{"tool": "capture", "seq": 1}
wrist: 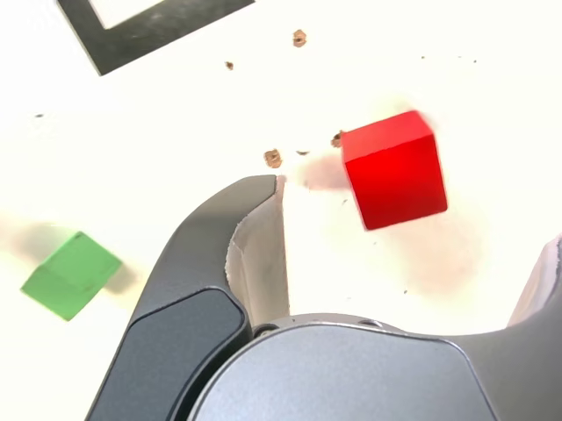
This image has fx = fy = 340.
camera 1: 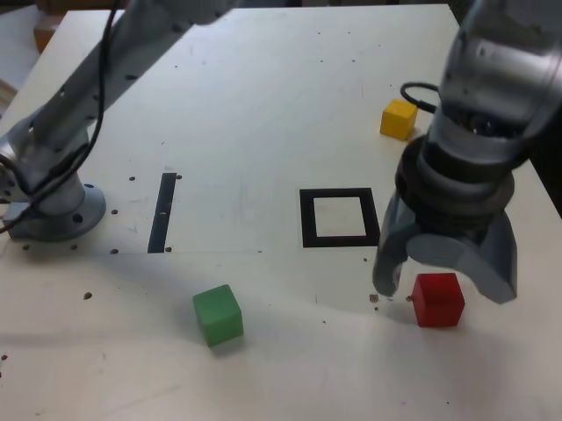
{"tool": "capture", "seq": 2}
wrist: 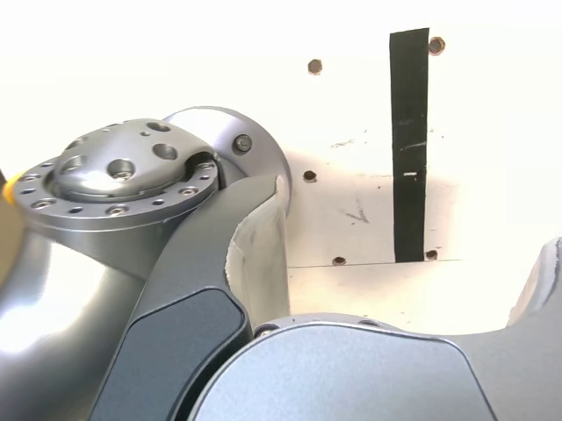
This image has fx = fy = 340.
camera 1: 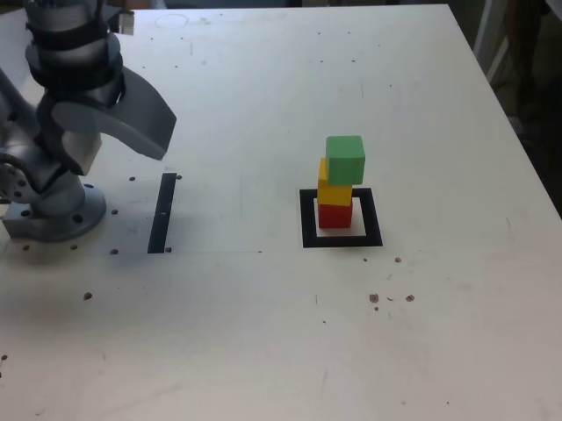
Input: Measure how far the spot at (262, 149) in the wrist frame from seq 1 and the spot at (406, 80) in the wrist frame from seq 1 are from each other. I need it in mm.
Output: Around 85 mm.
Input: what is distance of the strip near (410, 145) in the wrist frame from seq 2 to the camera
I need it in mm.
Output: 205 mm.
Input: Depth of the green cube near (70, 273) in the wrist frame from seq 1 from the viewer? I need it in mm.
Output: That's 233 mm.
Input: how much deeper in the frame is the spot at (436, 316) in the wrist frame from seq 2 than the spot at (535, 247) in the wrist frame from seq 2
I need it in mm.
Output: It's 40 mm farther away.
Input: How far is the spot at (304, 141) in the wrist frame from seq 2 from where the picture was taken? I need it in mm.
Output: That's 214 mm.
